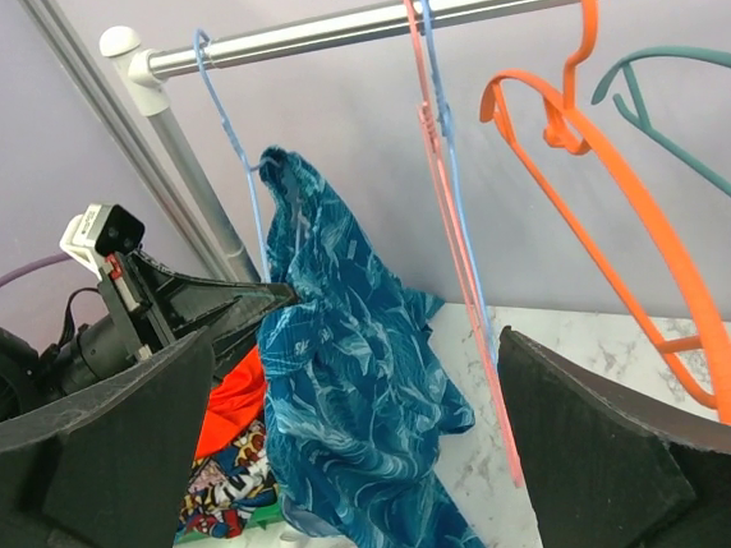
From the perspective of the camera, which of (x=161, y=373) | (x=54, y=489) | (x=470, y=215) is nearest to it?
(x=54, y=489)

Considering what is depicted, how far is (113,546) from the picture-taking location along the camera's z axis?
88mm

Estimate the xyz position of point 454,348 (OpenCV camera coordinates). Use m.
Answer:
(0.139, 0.116, 0.786)

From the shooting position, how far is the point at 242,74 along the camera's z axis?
0.673 m

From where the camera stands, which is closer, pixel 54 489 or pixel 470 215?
pixel 54 489

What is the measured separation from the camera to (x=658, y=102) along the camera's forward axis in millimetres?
528

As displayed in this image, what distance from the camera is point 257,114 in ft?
2.334

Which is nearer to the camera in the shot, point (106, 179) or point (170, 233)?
point (106, 179)

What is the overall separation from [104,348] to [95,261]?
6.5cm

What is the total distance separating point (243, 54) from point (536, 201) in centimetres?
45.4

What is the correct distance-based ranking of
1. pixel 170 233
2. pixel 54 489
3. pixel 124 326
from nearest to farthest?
pixel 54 489, pixel 124 326, pixel 170 233

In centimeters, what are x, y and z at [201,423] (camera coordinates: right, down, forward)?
(-4.5, 4.1, 13.6)

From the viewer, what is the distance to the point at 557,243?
702mm

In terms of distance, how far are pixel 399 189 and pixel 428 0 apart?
0.445 metres

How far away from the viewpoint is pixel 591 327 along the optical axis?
2.439 feet

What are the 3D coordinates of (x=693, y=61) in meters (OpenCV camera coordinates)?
(0.322, -0.208, 0.489)

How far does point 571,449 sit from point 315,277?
0.364 m

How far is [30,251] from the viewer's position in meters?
0.679

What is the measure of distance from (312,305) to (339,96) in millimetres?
364

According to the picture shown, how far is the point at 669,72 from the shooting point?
503 millimetres

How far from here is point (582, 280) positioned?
73.6 centimetres

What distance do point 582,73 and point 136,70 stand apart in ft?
1.434

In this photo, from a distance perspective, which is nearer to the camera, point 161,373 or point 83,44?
point 161,373
